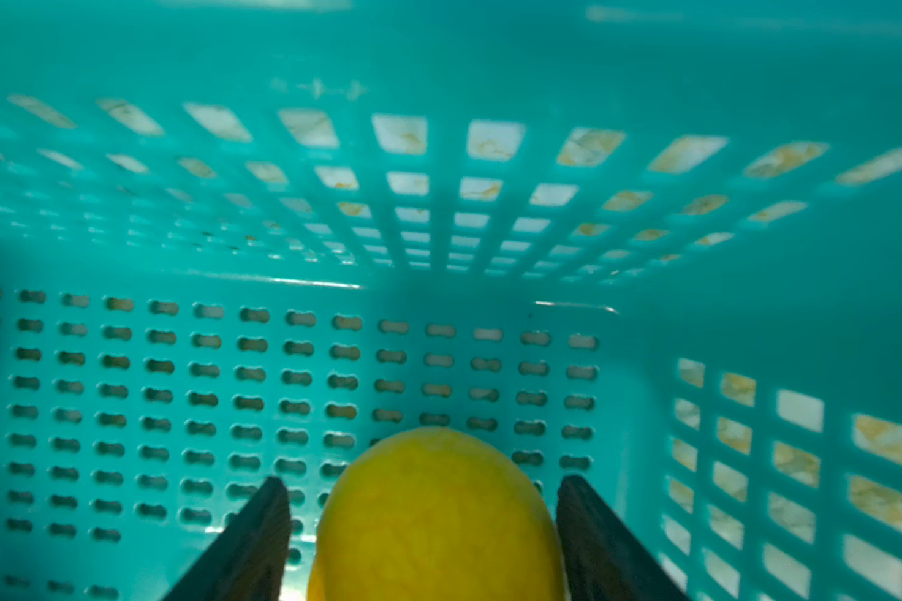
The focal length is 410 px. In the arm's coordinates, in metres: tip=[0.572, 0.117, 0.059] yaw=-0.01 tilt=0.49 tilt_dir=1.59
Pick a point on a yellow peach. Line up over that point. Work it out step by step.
Yellow peach: at (436, 536)
Going straight down, the gripper lands at: (414, 501)
Error right in the image ≈ 0.004 m
Error up in the image ≈ 0.004 m
Image right, in the arm's axes = (cos(yaw), sin(yaw)) = (cos(-0.01), sin(-0.01)) = (1.000, -0.010)
Image up, in the arm's axes = (-sin(yaw), cos(yaw)) = (0.010, 1.000)
Move = error right × image right + error up × image up = 0.004 × (1.000, -0.010) + 0.004 × (0.010, 1.000) = (0.004, 0.004) m
Target = tip + move = (0.572, 0.117) + (0.004, 0.004) = (0.576, 0.121) m
Distance to move = √(0.004² + 0.004²) = 0.006 m
Lined up before moving (within 0.02 m)? 0.006 < 0.02, so yes
